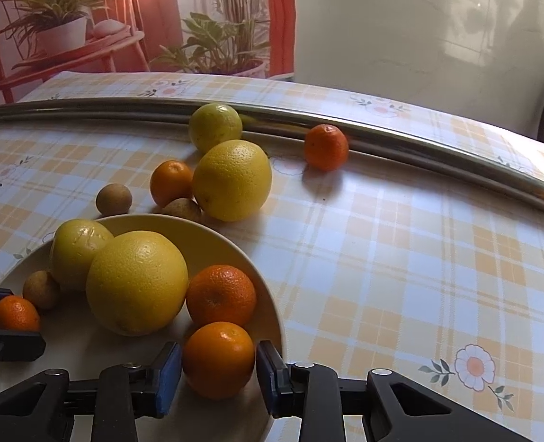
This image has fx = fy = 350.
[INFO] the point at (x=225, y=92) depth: 0.431 m.
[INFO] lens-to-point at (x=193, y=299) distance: 0.180 m.
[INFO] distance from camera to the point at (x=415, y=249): 0.247 m.
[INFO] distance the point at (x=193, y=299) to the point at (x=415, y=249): 0.163 m.
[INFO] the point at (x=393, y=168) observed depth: 0.315 m.
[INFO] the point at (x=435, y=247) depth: 0.248 m.
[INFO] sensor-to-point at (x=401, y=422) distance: 0.063 m.
